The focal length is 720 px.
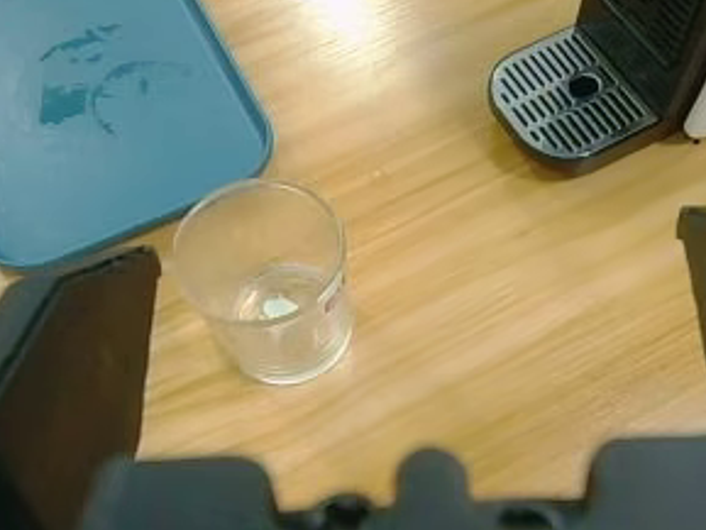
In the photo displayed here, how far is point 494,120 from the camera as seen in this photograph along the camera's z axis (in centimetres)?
43.7

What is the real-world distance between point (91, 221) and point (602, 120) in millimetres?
290

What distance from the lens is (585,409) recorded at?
1.147ft

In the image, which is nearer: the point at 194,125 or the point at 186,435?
the point at 186,435

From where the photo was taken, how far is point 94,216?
420mm

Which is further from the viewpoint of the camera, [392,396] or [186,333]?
[186,333]

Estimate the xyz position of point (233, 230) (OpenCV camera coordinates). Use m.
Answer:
(-0.061, -0.017, 0.380)

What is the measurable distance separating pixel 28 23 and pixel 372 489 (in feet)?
1.218

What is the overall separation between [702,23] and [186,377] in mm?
306

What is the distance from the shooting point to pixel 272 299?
0.389m

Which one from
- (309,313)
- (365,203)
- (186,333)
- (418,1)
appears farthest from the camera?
(418,1)

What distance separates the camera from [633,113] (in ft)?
1.319

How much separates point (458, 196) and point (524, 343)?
96 millimetres

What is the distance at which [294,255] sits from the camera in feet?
1.298

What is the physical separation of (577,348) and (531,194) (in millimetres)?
97

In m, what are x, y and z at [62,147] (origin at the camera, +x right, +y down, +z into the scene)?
(-0.169, -0.068, 0.443)

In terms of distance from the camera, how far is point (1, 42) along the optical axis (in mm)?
485

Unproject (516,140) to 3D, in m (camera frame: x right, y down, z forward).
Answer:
(0.092, -0.070, 0.405)

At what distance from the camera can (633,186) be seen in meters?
0.409

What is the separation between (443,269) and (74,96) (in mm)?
251

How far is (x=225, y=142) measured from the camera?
43.8cm

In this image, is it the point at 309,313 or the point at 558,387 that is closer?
the point at 309,313

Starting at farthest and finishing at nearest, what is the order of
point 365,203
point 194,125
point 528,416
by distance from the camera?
1. point 194,125
2. point 365,203
3. point 528,416
